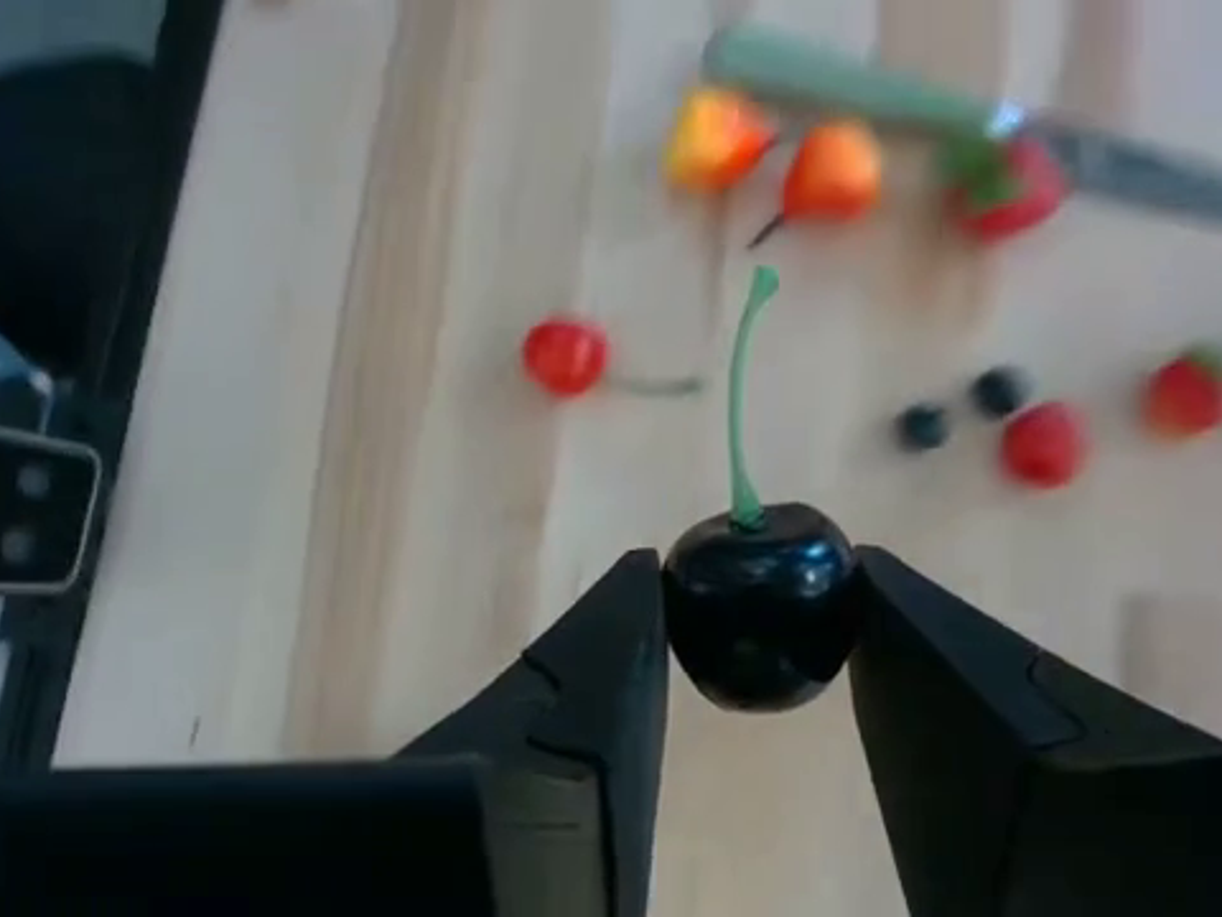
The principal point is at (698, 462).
Operator: x, y, z in millimeters of the dark cherry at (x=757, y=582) relative to the camera (x forward, y left, z up)?
Robot: (95, -7, -14)
